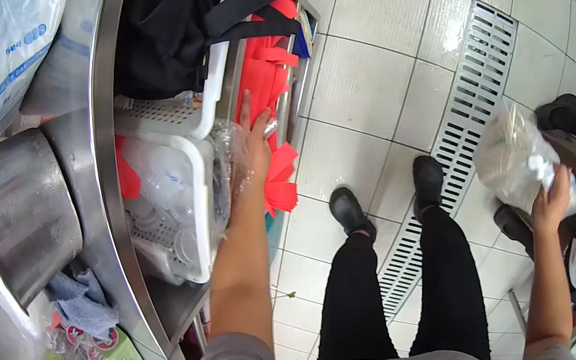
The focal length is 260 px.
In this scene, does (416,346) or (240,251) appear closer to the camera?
(240,251)

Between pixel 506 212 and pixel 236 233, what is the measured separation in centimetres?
88.9

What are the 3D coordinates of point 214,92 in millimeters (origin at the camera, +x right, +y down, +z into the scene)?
(-77, -90, 251)

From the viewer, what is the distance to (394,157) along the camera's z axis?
86.4cm

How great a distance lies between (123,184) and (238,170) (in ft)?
0.640

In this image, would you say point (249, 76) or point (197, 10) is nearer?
point (197, 10)

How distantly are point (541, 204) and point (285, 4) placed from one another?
1.885 ft

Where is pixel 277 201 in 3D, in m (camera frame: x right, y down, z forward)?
(-0.023, 0.049, 0.595)

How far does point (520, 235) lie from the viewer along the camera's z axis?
2.114 feet

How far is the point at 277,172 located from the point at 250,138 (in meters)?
0.111

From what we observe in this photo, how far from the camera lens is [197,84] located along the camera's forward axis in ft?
0.877

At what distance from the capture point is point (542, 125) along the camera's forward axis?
0.551m

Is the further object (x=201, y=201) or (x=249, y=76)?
(x=249, y=76)

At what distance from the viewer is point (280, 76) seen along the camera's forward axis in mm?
518

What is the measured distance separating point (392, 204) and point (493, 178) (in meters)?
0.562

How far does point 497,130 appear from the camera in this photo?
377 millimetres

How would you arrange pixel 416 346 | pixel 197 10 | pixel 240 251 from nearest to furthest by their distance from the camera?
pixel 197 10 → pixel 240 251 → pixel 416 346

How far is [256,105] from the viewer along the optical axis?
0.505 metres

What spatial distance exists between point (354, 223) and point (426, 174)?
1.065 ft

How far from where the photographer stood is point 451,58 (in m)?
0.668

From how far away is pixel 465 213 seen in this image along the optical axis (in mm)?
830

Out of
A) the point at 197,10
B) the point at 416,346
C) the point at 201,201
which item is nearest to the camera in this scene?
the point at 197,10

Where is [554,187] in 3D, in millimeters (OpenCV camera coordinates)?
(416, 6, 245)
